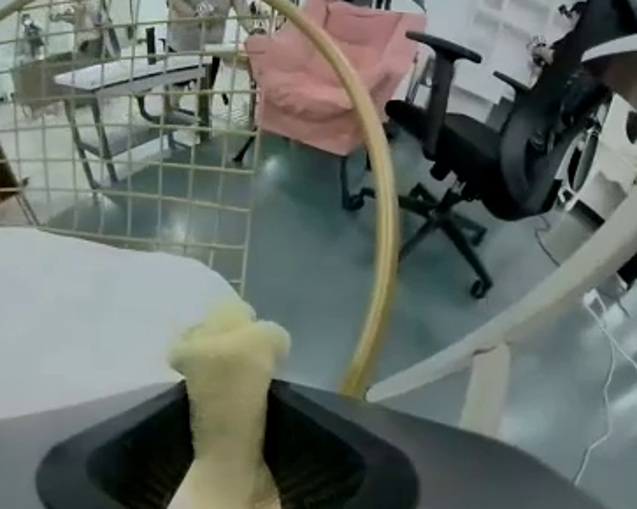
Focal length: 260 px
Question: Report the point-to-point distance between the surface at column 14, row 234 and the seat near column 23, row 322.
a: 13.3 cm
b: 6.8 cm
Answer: a

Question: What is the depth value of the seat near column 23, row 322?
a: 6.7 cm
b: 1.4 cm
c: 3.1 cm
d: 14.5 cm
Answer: d

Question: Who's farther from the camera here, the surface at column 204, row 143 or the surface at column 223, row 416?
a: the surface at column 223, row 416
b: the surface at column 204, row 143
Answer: b

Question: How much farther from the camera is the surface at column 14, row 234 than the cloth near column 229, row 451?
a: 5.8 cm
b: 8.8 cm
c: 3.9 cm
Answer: b

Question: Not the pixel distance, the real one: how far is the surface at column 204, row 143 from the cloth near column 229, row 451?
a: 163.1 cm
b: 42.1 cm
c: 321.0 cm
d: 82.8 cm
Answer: a

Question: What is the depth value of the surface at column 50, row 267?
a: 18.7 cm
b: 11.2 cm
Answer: a

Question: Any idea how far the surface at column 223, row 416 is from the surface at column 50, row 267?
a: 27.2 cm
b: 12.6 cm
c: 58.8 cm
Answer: a

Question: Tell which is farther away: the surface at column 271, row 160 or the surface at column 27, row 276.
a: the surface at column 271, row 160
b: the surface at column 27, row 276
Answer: a

